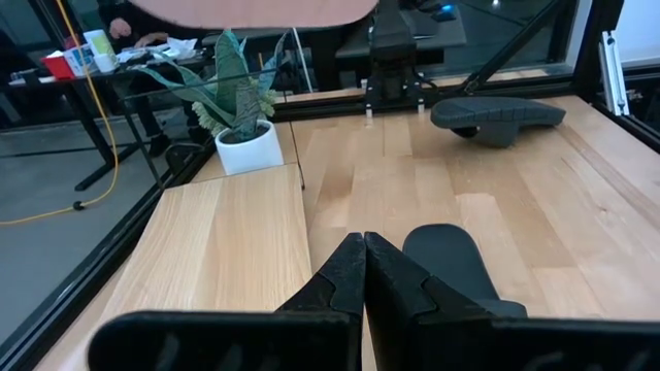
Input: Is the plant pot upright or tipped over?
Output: Upright.
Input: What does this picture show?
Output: A wooden work surface in a dark frame, with a potted plant, a light wooden board and some black objects on it, seen past a black gripper, with another table and part of a person behind.
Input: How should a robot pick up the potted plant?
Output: Gently by the pot, keeping it level and avoiding the leaves.
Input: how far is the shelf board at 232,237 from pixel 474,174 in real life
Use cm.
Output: Looks like 34.2cm.
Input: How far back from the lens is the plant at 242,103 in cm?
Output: The camera is 47.0cm from the plant at 242,103.
